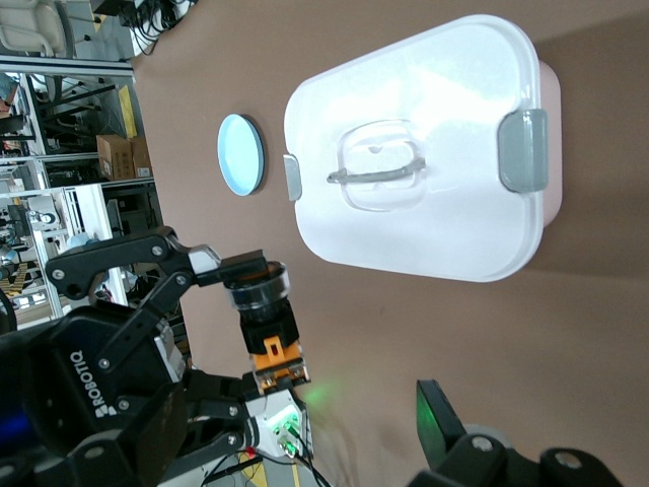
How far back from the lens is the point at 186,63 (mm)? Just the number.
1043
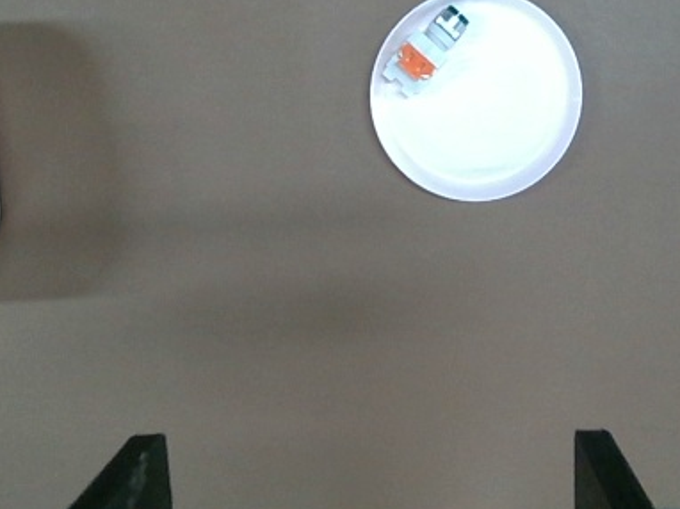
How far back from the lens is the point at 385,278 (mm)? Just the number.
646
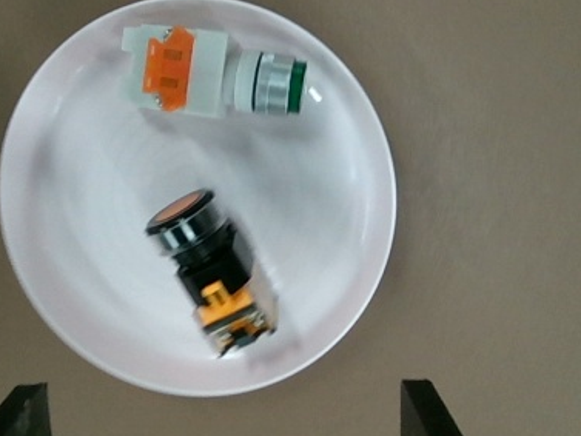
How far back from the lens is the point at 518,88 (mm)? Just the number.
269
